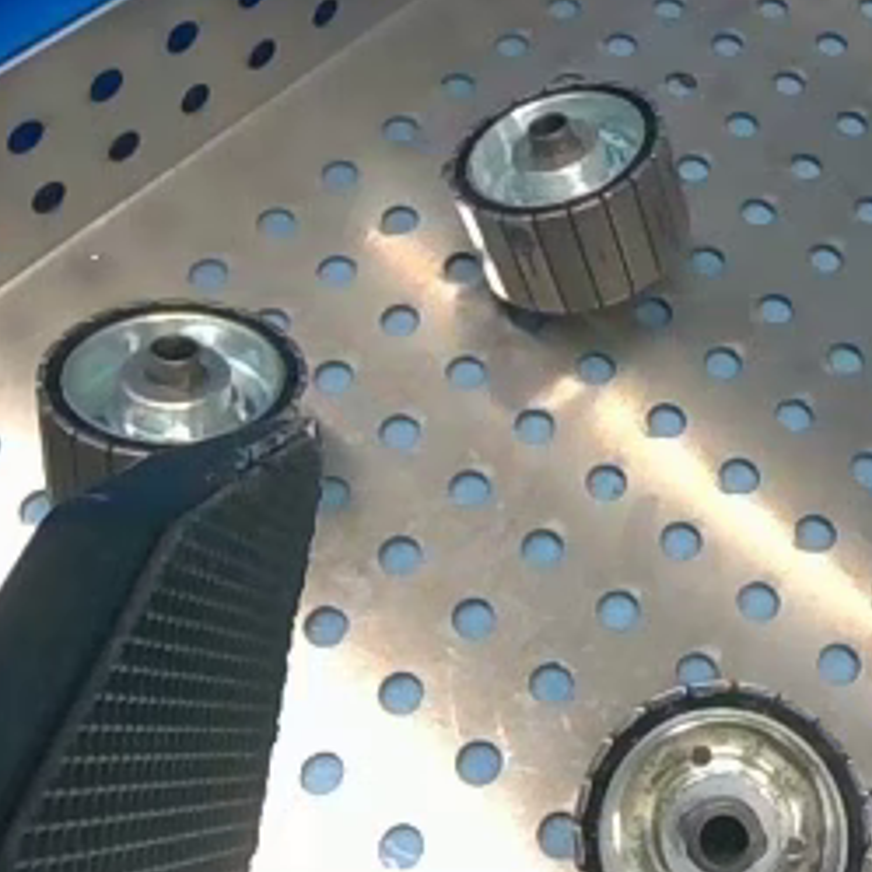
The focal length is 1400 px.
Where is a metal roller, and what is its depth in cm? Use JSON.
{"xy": [569, 187], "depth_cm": 24.3}
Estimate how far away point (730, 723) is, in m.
0.197
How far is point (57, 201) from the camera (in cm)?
25.4
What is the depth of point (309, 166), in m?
0.276
